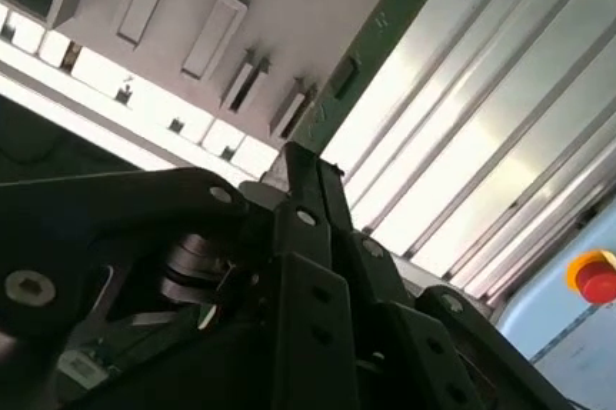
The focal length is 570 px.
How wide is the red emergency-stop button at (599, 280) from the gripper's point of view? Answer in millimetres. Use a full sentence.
In reality, the red emergency-stop button at (599, 280) is 30 mm wide.
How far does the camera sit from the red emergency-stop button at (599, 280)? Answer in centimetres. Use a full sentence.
The red emergency-stop button at (599, 280) lies at roughly 38.0 cm from the camera.
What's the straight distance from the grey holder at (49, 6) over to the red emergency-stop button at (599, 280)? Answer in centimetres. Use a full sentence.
distance from the grey holder at (49, 6) to the red emergency-stop button at (599, 280) is roughly 38.9 cm
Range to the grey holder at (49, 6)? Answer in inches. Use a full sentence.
The camera is separated from the grey holder at (49, 6) by 12.5 in.
